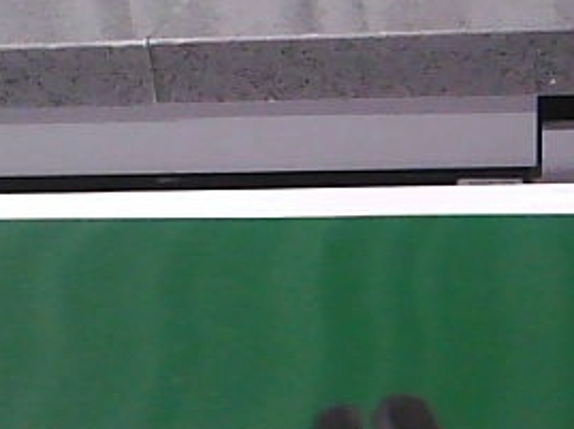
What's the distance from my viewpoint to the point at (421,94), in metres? 0.587 metres
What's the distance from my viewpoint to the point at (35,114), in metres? 0.651 metres
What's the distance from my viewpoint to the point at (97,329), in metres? 0.379 metres
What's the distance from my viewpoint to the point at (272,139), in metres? 0.631 metres
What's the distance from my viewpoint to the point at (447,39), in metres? 0.570 metres
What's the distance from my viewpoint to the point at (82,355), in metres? 0.366 metres
